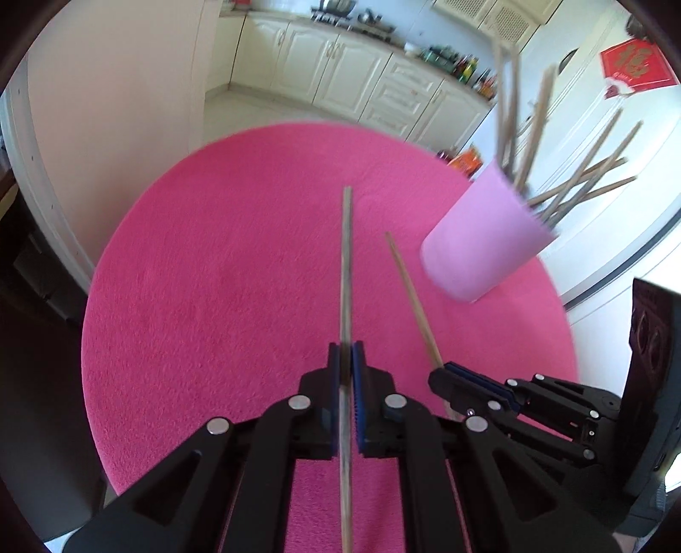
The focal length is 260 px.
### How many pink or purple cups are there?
There is one cup.

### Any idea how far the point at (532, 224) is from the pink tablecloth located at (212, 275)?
21.6cm.

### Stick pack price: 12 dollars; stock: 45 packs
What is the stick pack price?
12 dollars

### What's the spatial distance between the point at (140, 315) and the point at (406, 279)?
20.0cm.

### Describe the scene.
A round, bright pink surface holds a pinkish-purple cup full of thin sticks. Black gripper jaws hold one stick upright in front of the camera, and another black gripper is at the right with a stick near its tip. A kitchen with white cabinets is in the background.

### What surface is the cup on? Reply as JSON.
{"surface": "round table with a pink cover"}

